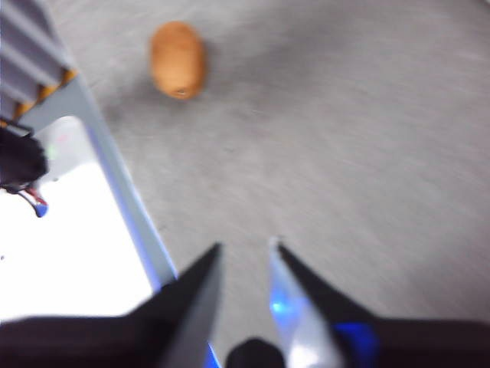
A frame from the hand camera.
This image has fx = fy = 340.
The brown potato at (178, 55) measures 2in across.
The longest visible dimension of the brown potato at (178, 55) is 3in.
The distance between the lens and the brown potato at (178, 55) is 14in.
